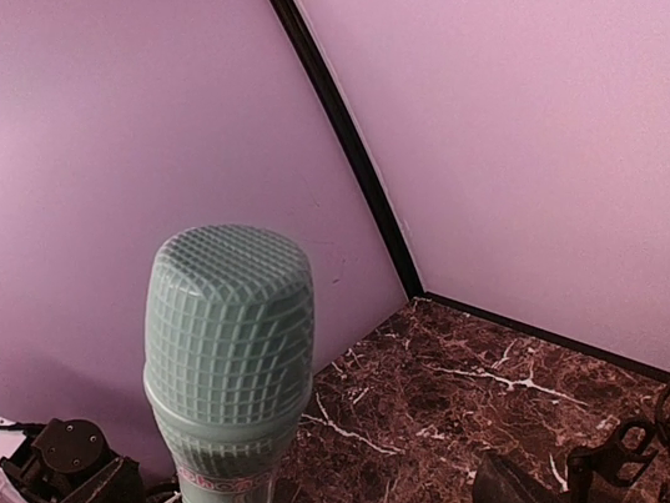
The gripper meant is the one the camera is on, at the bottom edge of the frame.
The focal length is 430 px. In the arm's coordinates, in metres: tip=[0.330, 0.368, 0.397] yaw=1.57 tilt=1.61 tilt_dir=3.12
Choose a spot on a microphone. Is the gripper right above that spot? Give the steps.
Microphone: pixel (230, 310)
Spot straight below the gripper: below the picture
Error right in the picture ≈ 0.011 m
Error up in the picture ≈ -0.012 m, after correcting for the viewing angle (in raw pixels, the point is above the landing spot)
Picture right, in the arm's axes = (cos(yaw), sin(yaw)) = (cos(1.57), sin(1.57)) = (0.001, 1.000)
Picture up, in the arm's axes = (-sin(yaw), cos(yaw)) = (-1.000, 0.001)
Move = error right × picture right + error up × picture up = 0.011 × (0.001, 1.000) + (-0.012) × (-1.000, 0.001) = (0.012, 0.011) m
Goal = tip + move = (0.330, 0.368) + (0.012, 0.011) = (0.342, 0.379) m
Distance to move = √(0.012² + 0.011²) = 0.016 m
Lined up (within 0.02 m)? 0.016 < 0.02, so yes
